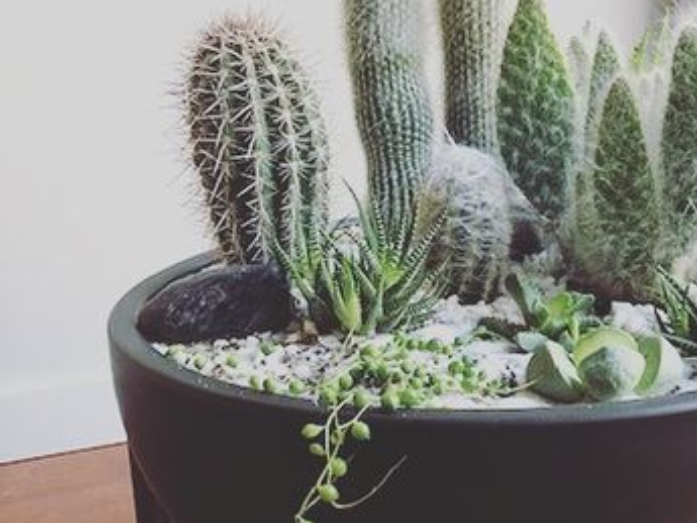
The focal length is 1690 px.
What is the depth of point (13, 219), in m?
1.457
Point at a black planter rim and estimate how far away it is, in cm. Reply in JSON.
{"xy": [516, 414], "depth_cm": 79.8}
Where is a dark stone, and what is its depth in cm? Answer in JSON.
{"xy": [219, 305], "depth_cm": 96.8}
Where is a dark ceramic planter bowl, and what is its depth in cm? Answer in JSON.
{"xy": [516, 493], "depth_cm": 79.7}
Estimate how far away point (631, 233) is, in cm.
97.0
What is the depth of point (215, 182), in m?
0.997
